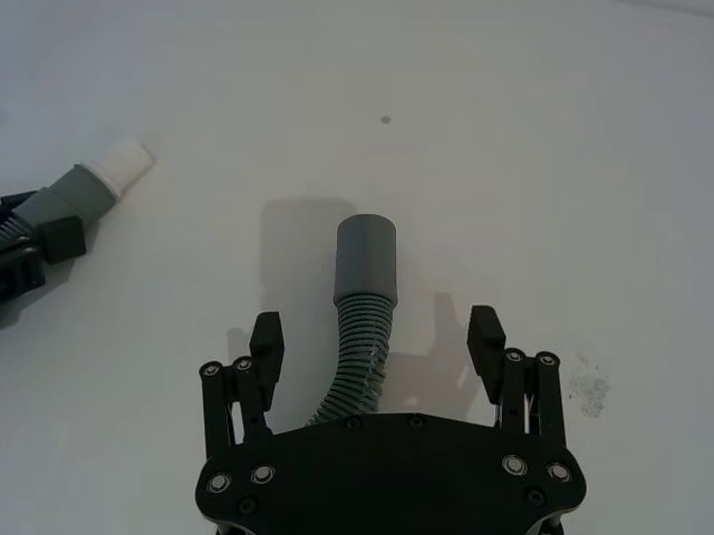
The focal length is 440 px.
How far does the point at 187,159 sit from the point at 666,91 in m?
0.309

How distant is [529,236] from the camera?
0.242 metres

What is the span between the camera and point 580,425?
194 millimetres

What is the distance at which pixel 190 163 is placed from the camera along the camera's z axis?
10.50 inches

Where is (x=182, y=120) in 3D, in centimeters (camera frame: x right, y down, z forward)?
(-11.3, -9.4, 27.9)

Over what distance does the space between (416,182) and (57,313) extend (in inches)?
8.27

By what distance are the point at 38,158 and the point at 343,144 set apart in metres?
0.186

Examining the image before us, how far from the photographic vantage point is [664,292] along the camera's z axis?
221 mm

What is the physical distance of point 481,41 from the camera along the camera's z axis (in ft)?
0.991

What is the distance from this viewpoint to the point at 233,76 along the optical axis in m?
0.293

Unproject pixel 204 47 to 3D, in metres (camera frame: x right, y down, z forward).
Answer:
(-0.107, -0.153, 0.303)

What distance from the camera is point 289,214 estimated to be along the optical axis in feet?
0.821

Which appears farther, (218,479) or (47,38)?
(47,38)

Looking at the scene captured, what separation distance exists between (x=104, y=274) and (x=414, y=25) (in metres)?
0.260

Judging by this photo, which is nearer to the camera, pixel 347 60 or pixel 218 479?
pixel 218 479

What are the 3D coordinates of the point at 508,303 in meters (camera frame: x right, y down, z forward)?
(0.075, 0.018, 0.219)

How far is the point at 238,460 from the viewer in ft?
0.347

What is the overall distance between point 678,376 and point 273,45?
0.310m

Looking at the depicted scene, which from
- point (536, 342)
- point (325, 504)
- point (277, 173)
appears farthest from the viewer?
point (277, 173)

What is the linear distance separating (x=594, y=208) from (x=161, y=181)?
0.833 ft

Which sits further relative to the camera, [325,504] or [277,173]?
[277,173]

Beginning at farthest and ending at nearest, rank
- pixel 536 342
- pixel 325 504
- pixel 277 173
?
pixel 277 173 > pixel 536 342 > pixel 325 504

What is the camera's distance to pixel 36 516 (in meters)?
0.193
